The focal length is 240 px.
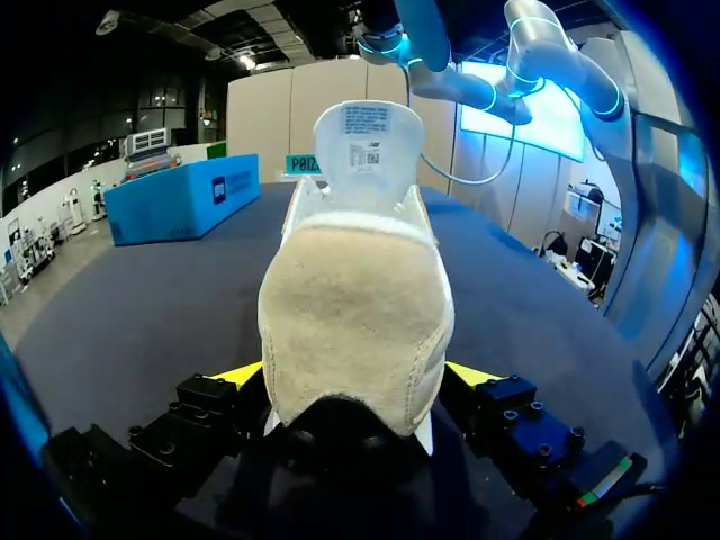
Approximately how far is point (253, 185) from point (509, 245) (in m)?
0.67

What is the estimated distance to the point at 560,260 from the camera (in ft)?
5.57

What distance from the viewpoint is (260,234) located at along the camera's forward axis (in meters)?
0.38

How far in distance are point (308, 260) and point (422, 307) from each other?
0.03m

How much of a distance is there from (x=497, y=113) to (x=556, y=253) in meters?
2.18

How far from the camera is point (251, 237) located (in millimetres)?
367

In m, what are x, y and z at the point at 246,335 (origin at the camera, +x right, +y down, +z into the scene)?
(-0.093, 0.050, 0.179)

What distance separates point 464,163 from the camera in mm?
1851

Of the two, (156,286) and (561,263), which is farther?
(561,263)

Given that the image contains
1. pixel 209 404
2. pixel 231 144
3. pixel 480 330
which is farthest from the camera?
pixel 231 144

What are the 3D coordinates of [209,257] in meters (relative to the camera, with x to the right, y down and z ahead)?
(-0.219, -0.027, 0.302)

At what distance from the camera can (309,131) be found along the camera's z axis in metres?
1.99

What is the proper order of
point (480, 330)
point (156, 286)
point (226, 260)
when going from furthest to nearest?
point (226, 260), point (156, 286), point (480, 330)

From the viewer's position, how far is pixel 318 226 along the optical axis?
6.1 centimetres

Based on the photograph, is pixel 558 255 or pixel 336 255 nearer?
pixel 336 255

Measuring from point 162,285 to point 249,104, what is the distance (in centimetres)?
262.4

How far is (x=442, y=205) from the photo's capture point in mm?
637

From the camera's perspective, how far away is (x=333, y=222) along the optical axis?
0.06 metres

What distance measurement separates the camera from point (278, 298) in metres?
0.06

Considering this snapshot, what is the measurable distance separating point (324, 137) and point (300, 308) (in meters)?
0.13

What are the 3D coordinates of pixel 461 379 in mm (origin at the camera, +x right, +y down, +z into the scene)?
(43, 43, 85)

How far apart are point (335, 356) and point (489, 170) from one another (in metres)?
2.40

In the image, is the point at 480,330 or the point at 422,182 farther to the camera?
the point at 422,182
